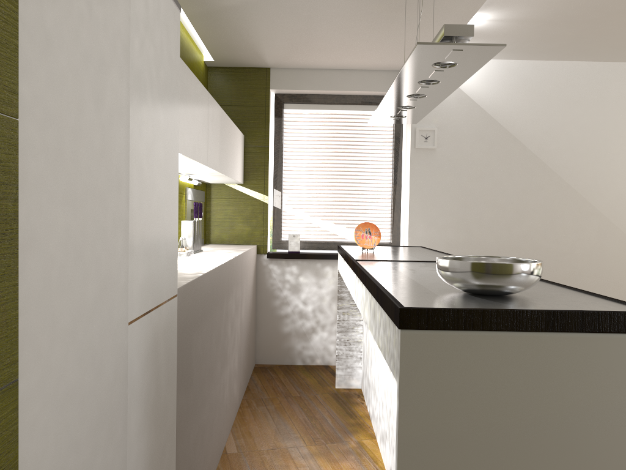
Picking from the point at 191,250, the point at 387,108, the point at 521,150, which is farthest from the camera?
the point at 521,150

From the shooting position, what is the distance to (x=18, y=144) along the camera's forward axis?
856mm

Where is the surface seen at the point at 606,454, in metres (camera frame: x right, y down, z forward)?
(0.73, 0.55, 1.35)

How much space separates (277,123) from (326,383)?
2359 mm

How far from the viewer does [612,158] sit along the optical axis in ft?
15.7

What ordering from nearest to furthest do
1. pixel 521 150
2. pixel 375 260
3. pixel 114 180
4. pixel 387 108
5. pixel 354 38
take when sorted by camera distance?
1. pixel 114 180
2. pixel 375 260
3. pixel 387 108
4. pixel 354 38
5. pixel 521 150

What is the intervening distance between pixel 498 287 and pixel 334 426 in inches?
90.3

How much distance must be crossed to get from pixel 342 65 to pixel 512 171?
1754mm

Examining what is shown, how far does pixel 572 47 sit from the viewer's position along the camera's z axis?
4369 mm

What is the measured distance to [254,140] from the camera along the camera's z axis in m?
4.86

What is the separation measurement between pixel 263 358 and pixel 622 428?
384 cm

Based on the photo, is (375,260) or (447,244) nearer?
(375,260)

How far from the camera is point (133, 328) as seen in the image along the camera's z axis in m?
1.46

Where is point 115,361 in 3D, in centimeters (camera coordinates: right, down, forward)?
(-48, 31, 132)

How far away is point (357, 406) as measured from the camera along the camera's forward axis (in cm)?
388

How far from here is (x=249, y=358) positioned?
440 centimetres

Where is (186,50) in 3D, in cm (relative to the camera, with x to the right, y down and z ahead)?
(-93, -136, 399)

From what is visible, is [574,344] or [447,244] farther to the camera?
[447,244]

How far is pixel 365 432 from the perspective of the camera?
3418 mm

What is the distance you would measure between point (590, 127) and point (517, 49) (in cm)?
100

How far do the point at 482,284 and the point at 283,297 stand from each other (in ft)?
11.4

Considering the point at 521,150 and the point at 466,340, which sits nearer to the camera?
the point at 466,340

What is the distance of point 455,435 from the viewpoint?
135 cm
